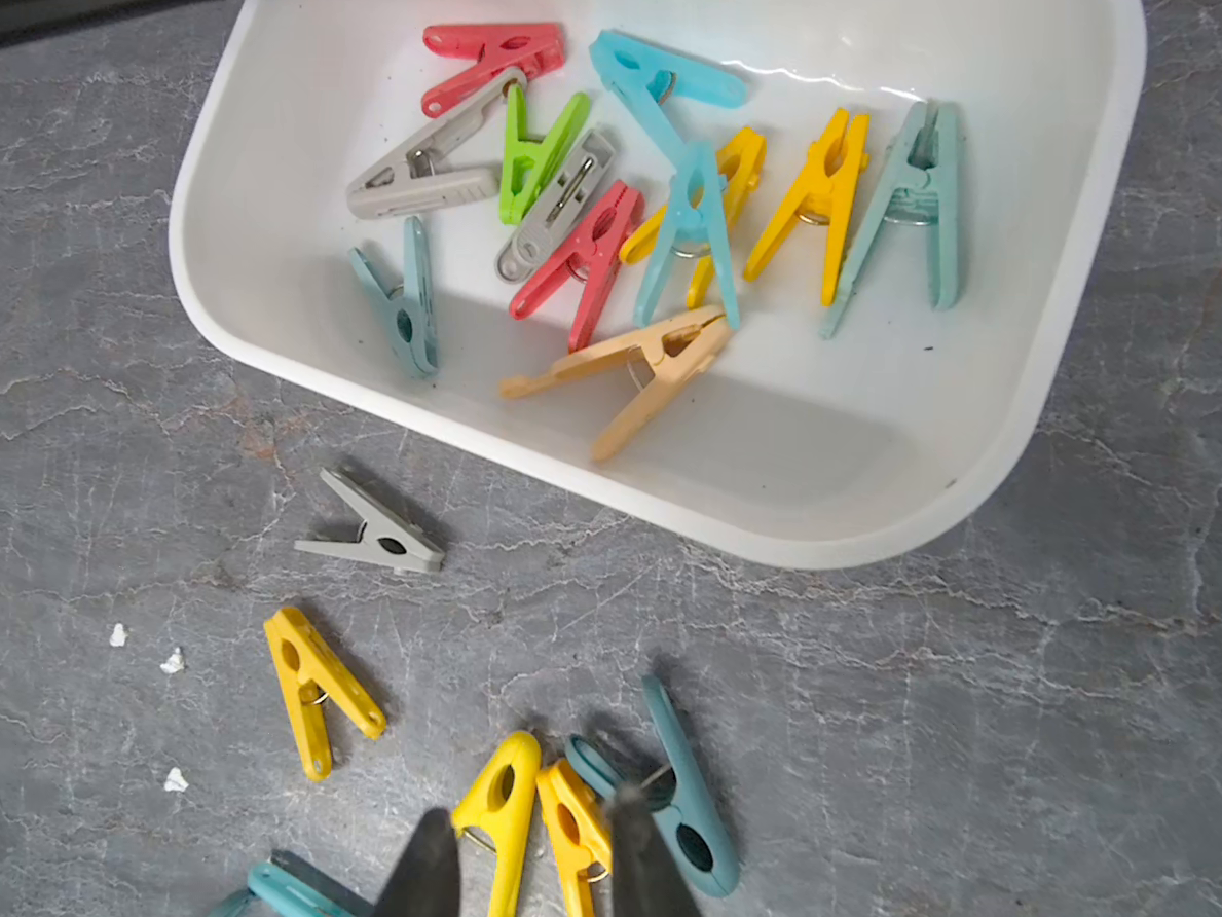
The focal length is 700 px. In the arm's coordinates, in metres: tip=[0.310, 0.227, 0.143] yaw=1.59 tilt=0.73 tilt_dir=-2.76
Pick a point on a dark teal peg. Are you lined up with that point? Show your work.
Dark teal peg: at (689, 799)
Where the gripper would land, going straight down: (650, 726)
Gap right in the picture ≈ 0.013 m
Gap up in the picture ≈ -0.015 m
Picture right, in the arm's axes = (cos(yaw), sin(yaw)) = (cos(1.59), sin(1.59)) = (-0.019, 1.000)
Picture up, in the arm's axes = (-sin(yaw), cos(yaw)) = (-1.000, -0.019)
Move = gap right * picture right + gap up * picture up = 0.013 * (-0.019, 1.000) + (-0.015) * (-1.000, -0.019) = (0.015, 0.013) m
New position = tip + move = (0.310, 0.227) + (0.015, 0.013) = (0.325, 0.240) m
Distance to move = sqrt(0.015^2 + 0.013^2) = 0.01985 m
Lined up (within 0.02 m)? 0.01985 < 0.02, so yes
